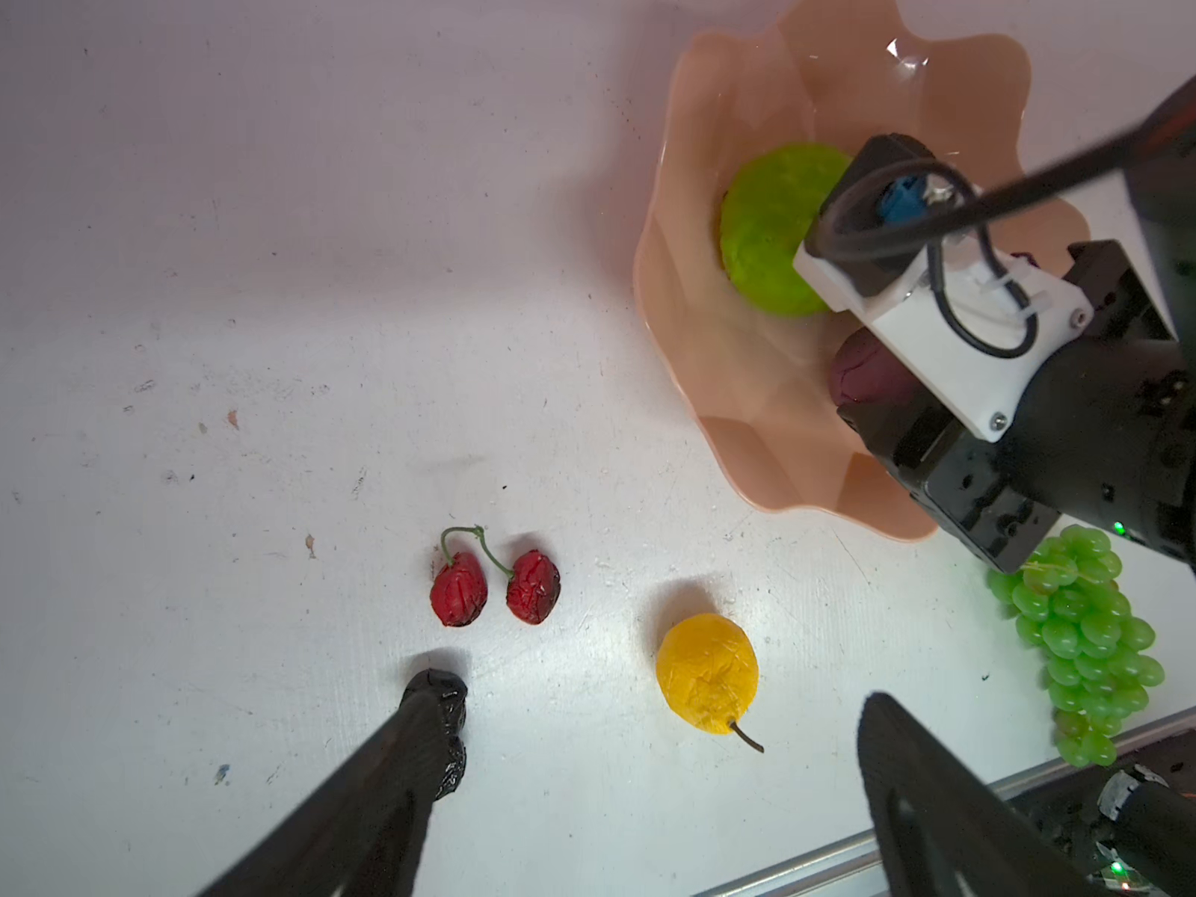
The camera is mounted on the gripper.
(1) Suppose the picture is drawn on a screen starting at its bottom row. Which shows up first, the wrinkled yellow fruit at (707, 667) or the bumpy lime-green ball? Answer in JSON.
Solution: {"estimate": "the wrinkled yellow fruit"}
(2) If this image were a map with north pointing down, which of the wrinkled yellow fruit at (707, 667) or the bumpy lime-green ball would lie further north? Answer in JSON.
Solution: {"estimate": "the wrinkled yellow fruit"}
